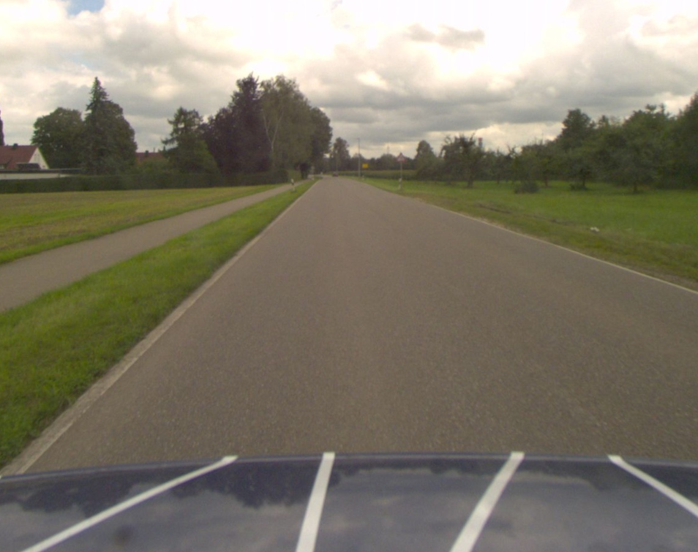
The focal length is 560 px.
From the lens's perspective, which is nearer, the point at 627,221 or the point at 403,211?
the point at 627,221

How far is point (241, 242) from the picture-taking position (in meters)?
12.2

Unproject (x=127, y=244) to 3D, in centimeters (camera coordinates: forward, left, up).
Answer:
(1601, 646, 94)

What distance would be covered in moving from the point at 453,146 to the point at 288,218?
169 ft

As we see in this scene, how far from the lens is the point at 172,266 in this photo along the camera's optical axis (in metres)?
10.2

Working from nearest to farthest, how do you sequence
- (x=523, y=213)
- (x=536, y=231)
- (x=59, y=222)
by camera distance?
(x=536, y=231), (x=523, y=213), (x=59, y=222)

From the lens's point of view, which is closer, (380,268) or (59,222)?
(380,268)

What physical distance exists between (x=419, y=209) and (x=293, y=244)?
470 inches

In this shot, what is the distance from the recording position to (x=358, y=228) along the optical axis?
15.6 metres

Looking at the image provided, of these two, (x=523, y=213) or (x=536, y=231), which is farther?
(x=523, y=213)

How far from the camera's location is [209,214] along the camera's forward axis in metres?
26.6

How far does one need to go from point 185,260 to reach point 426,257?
4612 millimetres

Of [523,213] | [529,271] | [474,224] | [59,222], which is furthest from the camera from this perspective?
[59,222]

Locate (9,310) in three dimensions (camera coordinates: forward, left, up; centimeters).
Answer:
(872, 530, -50)

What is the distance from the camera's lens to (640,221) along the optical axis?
1555cm

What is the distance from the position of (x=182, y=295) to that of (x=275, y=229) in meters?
8.40

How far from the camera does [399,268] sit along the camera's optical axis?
949 centimetres

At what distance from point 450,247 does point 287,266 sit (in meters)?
3.98

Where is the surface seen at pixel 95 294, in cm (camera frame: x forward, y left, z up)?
(867, 395, -25)

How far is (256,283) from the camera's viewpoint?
832 cm

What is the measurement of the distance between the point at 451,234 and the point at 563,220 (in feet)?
16.4

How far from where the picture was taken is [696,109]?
56.8 meters

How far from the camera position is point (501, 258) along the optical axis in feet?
35.4
